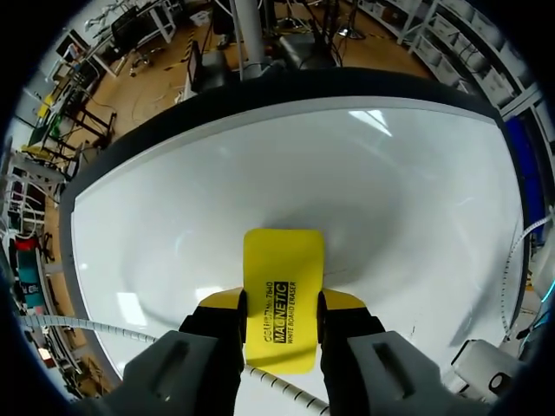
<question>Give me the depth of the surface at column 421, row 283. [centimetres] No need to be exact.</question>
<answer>12 centimetres</answer>
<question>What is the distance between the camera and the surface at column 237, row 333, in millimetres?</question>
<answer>63 millimetres</answer>
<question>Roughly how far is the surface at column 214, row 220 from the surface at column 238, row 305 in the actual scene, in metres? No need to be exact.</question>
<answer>0.08 metres</answer>
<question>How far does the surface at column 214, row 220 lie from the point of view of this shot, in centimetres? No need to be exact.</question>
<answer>14 centimetres</answer>
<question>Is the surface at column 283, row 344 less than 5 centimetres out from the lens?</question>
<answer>nope</answer>
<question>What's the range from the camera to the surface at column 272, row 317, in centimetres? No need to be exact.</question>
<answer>9 centimetres</answer>
